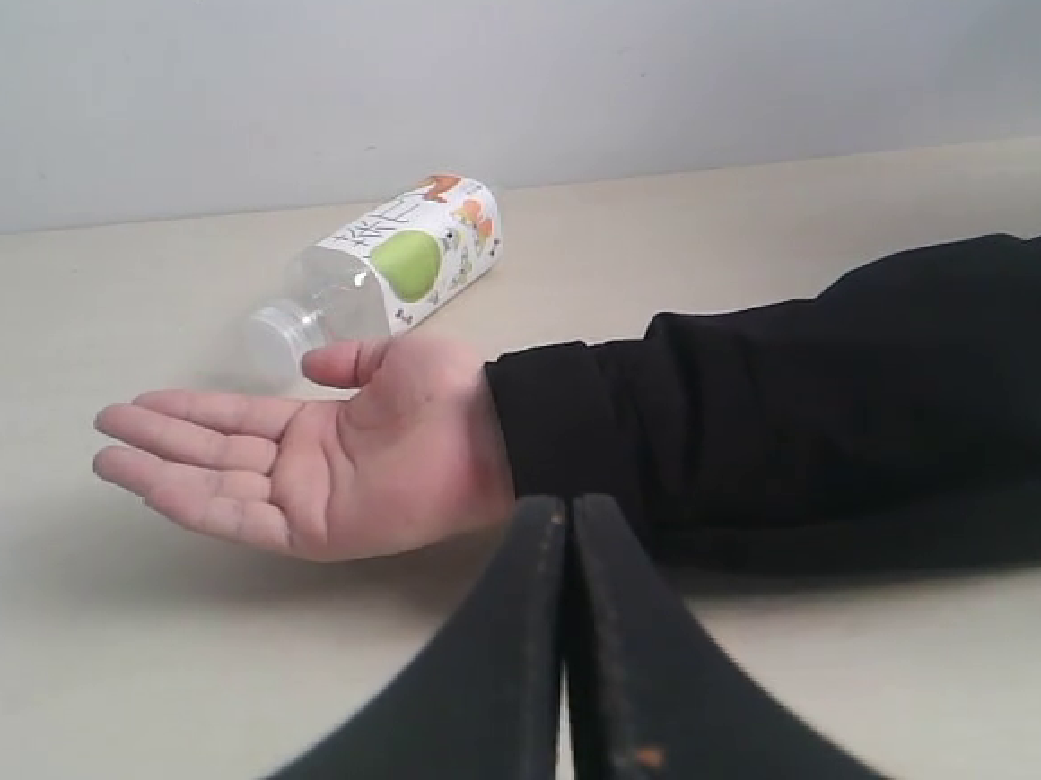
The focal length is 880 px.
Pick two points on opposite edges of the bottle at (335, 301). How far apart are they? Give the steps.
Real size ≈ 17.0 cm
Edges: (248, 353), (496, 206)
Size in pixels = √((496 - 248)² + (353 - 206)²) = 288 px
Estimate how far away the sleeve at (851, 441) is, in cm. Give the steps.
Real size ≈ 9.5 cm
Edges: (816, 298), (882, 568)
Size in pixels = √((882 - 816)² + (568 - 298)²) = 278 px
Distance from the camera = focal length × real size / size in pixels = 880 × 9.5 / 278 = 30.1 cm
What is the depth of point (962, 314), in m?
0.293
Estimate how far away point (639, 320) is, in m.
0.502
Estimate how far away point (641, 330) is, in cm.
49.1
